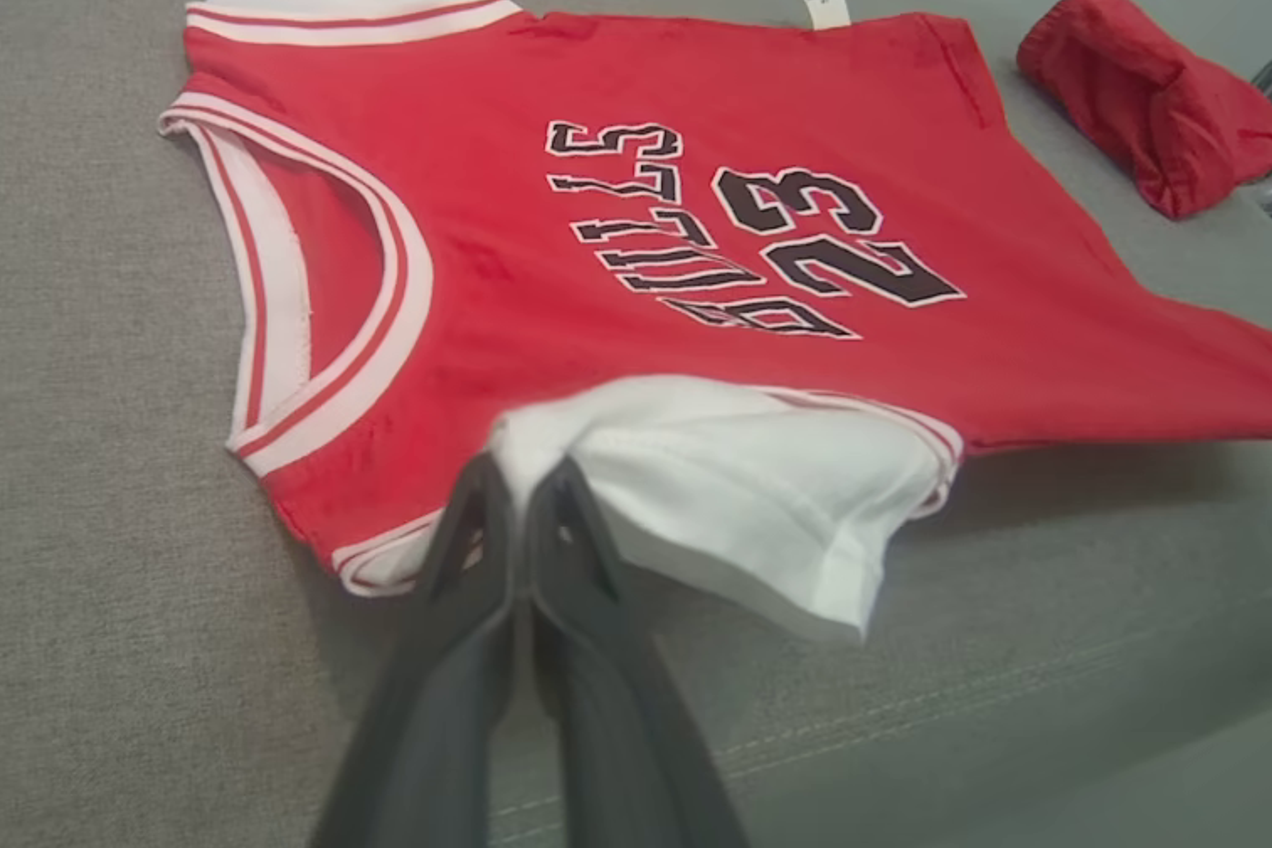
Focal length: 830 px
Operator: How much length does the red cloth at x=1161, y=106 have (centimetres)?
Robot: 14.7
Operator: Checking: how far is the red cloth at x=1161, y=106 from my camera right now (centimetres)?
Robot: 46.3
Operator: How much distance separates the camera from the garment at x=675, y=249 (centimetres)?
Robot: 32.3
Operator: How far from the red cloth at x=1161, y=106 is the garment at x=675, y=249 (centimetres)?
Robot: 34.9
